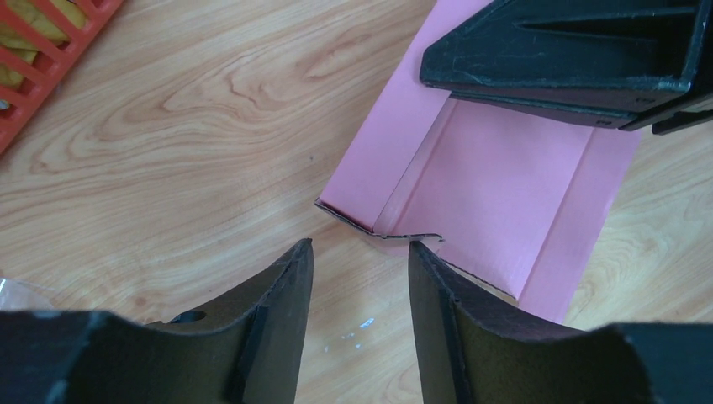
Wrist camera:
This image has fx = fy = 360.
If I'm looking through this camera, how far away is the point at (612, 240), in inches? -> 8.9
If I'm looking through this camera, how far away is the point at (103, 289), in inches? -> 7.7
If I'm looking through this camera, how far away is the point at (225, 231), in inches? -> 8.0
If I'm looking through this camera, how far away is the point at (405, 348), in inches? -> 8.2
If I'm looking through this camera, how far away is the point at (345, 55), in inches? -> 8.6
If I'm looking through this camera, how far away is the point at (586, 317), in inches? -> 8.6
